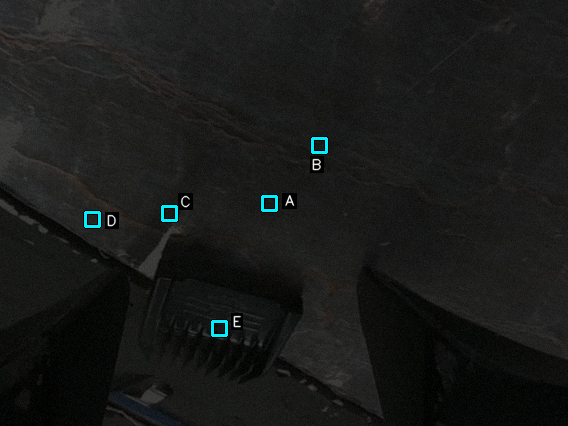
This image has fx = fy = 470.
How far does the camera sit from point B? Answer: 5.0 inches
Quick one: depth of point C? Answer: 5.5 inches
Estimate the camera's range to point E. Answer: 5.7 inches
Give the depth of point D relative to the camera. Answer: 5.6 inches
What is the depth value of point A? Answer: 5.4 inches
